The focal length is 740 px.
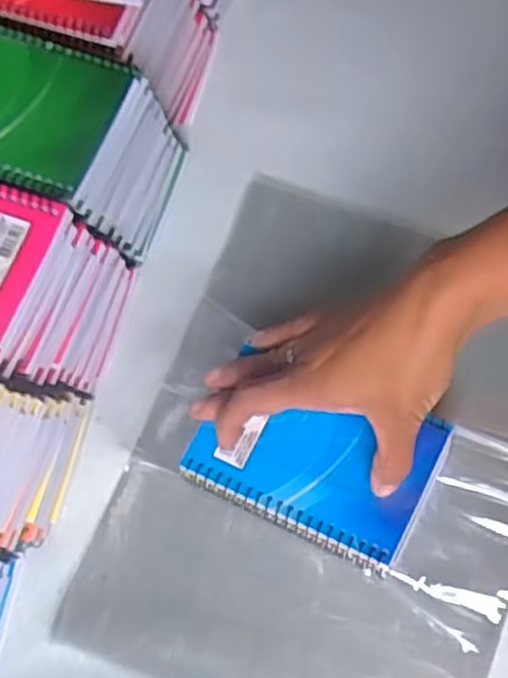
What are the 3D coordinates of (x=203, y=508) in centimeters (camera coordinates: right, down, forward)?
(-3.0, 10.8, 46.3)

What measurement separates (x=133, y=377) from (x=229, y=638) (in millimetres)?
181

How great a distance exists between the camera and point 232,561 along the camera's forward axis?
45.0 cm

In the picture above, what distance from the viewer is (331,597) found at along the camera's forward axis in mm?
428

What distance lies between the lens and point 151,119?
496 millimetres

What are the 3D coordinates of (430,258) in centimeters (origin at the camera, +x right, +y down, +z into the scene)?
(8.3, -3.6, 34.0)

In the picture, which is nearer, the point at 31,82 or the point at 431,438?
the point at 431,438

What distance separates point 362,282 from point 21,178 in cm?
20.9

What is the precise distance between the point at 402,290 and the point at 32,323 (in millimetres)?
199

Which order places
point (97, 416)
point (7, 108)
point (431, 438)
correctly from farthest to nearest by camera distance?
point (97, 416) > point (7, 108) > point (431, 438)

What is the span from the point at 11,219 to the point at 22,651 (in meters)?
0.25

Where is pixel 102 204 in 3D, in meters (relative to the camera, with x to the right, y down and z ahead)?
(-0.086, -0.076, 0.472)

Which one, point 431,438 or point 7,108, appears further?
point 7,108

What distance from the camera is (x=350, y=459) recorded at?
1.303ft

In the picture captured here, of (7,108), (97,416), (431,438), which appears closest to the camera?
(431,438)

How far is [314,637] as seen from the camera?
42.1cm

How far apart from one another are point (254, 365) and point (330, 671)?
18.5cm

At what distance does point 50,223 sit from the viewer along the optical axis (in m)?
0.42

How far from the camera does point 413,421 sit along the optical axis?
0.36 m

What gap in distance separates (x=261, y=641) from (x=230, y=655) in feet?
0.07

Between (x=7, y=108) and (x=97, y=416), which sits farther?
(x=97, y=416)

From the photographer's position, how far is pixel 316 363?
36.8cm

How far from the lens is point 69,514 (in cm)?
48.0
